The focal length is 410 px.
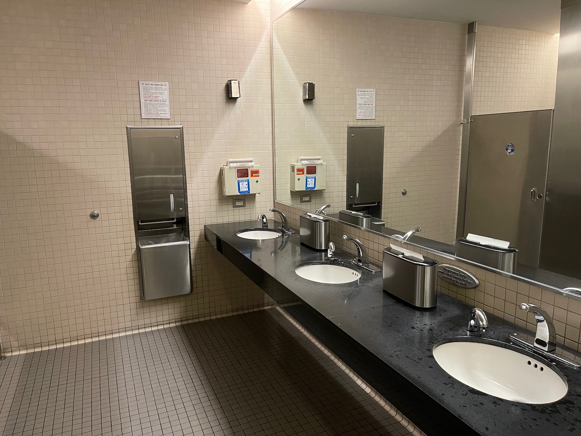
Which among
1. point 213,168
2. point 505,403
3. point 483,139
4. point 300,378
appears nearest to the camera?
point 505,403

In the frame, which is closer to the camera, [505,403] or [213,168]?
[505,403]

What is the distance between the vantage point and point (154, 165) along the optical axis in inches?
123

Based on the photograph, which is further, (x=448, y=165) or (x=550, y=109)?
(x=448, y=165)

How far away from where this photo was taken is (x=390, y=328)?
5.03ft

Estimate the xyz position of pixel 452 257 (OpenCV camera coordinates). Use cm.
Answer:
(70, 17, 178)

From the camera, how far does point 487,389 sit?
134 cm

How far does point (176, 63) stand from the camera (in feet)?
10.1

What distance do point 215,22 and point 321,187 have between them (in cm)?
151

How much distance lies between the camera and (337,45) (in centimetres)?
260

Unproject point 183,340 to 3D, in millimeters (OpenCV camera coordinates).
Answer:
(-811, 931, 3148)

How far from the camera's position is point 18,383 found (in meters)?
2.61

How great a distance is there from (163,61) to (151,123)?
0.46m

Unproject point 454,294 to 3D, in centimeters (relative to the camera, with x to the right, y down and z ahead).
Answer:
(72, 33, 181)

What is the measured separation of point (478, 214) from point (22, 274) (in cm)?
295

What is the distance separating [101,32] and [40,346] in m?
2.29

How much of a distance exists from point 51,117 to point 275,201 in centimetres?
177

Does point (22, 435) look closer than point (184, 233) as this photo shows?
Yes

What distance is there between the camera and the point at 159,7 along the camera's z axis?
2979mm

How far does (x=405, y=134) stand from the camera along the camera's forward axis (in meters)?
2.00

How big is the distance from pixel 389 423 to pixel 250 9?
10.0ft

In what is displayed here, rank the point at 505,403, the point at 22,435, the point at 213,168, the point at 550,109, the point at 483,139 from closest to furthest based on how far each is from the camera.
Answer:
the point at 505,403 → the point at 550,109 → the point at 483,139 → the point at 22,435 → the point at 213,168

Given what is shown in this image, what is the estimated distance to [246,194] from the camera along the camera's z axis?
11.1 feet
